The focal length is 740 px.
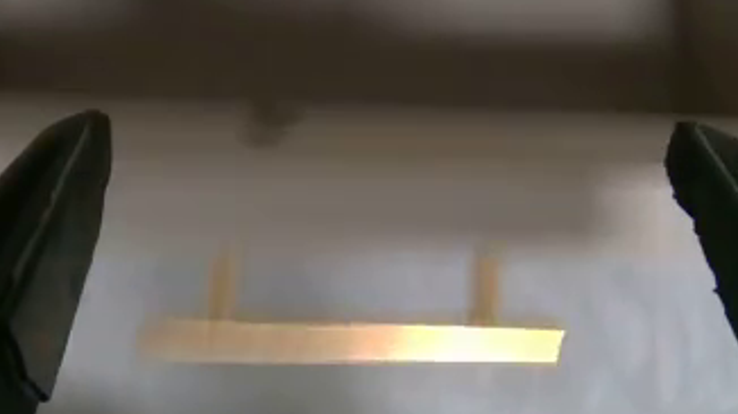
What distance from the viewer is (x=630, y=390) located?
2.280ft

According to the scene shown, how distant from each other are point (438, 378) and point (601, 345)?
0.503 ft

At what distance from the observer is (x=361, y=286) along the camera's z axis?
26.73 inches

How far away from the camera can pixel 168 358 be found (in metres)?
0.664

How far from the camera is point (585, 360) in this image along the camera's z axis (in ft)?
2.272

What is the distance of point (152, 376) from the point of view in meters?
0.661

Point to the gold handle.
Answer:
[356,345]

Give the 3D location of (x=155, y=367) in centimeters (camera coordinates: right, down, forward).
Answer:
(-19.1, 14.3, 66.2)

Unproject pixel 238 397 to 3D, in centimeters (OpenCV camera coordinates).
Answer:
(-11.6, 16.9, 66.7)

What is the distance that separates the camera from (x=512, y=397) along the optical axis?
2.249 feet

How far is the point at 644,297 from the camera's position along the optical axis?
2.297 ft

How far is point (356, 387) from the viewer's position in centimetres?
67.5

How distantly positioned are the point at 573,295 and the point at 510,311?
61 mm
